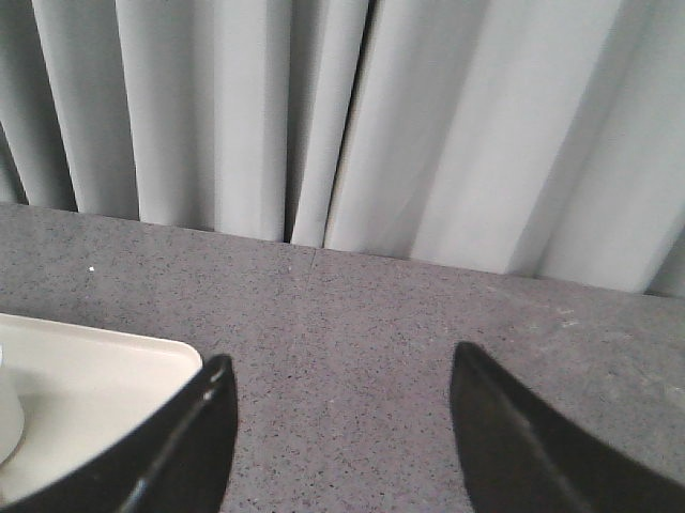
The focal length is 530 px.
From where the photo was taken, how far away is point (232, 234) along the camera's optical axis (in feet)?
2.21

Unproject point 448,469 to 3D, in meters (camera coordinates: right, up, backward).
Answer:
(0.092, -0.189, -0.445)

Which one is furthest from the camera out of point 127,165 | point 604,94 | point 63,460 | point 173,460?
point 127,165

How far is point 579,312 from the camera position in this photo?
24.58 inches

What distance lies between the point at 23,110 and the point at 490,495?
689 mm

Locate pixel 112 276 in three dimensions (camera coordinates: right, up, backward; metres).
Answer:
(-0.252, -0.036, -0.590)

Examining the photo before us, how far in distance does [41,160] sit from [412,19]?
0.48 metres

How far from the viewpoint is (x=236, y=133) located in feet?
1.98

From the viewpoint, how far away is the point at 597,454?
0.234 ft

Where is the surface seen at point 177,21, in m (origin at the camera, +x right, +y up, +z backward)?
(-0.169, 0.232, -0.553)

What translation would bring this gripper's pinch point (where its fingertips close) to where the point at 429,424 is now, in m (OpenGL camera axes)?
(0.079, -0.131, -0.362)

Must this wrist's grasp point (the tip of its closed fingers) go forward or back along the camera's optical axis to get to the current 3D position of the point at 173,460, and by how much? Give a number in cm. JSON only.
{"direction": "back", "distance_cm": 4.3}

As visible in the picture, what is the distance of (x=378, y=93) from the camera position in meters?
0.55

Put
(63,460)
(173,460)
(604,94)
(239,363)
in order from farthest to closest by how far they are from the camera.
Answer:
(604,94)
(239,363)
(63,460)
(173,460)

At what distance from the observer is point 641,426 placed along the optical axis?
0.50 m

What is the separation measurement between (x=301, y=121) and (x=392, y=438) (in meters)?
0.35

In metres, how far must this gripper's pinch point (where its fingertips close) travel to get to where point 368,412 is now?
0.39

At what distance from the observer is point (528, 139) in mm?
571

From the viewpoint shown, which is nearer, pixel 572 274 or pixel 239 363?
pixel 239 363

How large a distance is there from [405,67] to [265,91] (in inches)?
5.75

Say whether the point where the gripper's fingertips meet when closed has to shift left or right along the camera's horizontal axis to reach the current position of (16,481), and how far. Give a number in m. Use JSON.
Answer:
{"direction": "left", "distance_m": 0.244}

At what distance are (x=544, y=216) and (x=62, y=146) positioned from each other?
60.5 cm

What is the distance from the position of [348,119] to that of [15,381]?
0.41m

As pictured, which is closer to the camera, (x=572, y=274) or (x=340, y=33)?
(x=340, y=33)

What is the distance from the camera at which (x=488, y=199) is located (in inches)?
24.68

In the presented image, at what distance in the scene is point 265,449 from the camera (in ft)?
1.45

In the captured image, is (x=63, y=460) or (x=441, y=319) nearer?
(x=63, y=460)
